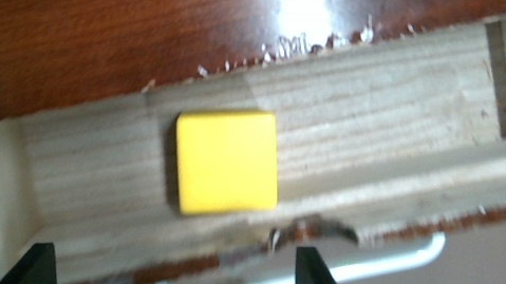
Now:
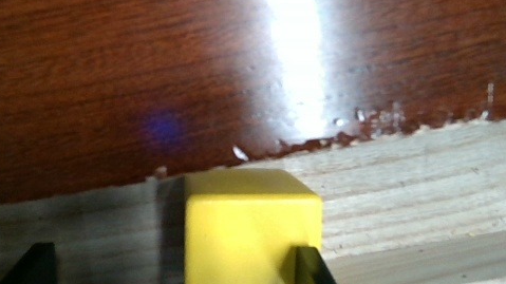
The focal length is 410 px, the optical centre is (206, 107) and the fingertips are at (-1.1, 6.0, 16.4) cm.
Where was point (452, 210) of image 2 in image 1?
[395, 135]
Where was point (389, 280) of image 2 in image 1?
[337, 183]
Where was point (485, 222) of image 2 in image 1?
[423, 144]
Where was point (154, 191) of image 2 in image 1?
[158, 128]
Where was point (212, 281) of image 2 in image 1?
[199, 180]
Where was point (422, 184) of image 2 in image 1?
[369, 115]
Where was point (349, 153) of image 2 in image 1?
[308, 92]
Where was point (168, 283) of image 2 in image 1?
[172, 200]
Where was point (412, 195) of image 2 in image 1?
[362, 125]
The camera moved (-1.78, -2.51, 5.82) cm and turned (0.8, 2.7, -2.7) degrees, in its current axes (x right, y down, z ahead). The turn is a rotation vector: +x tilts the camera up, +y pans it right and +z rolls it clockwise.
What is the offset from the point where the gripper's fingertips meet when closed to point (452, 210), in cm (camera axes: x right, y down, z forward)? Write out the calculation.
In image 1: (395, 135)
Lens distortion: small
Without the rotation = (395, 135) rotated by (-0.8, -2.7, 2.7) degrees = (371, 148)
Shift in x = 371 - 452 = -81 px
Pixels from centre = 371 - 206 = 165 px
Depth = (focal length · move right - pixels from centre · move ahead) / shift = (410 · (-1.78) - 165 · 5.82) / (-81) = (-729.8 - 960.3) / (-81) = -1690.1 / (-81) = 20.9 cm
Right of the camera ≈ 12.7 cm
Down from the camera ≈ 5.3 cm
Offset = (right, down, depth) - fingertips = (12.7, 5.3, 20.9) - (-1.1, 6.0, 16.4) = (13.8, -0.7, 4.5) cm
Between the fingers? no
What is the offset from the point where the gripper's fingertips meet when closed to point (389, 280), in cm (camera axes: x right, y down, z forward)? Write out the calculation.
In image 1: (337, 183)
Lens distortion: small
Without the rotation = (337, 183) rotated by (-0.8, -2.7, 2.7) degrees = (313, 193)
Shift in y = 193 - 280 = -87 px
Pixels from centre = 193 - 107 = 86 px
Depth = (focal length · move down - pixels from centre · move ahead) / shift = (410 · (-2.51) - 86 · 5.82) / (-87) = (-1029.1 - 500.52) / (-87) = -1529.62 / (-87) = 17.6 cm
Right of the camera = (x - centre x) · depth / focal length = (389 - 206) · 17.6 / 410 = 7.9 cm
Down from the camera = (y - centre y) · depth / focal length = (280 - 107) · 17.6 / 410 = 7.4 cm
Offset = (right, down, depth) - fingertips = (7.9, 7.4, 17.6) - (-1.1, 6.0, 16.4) = (9.0, 1.4, 1.2) cm
Between the fingers? no
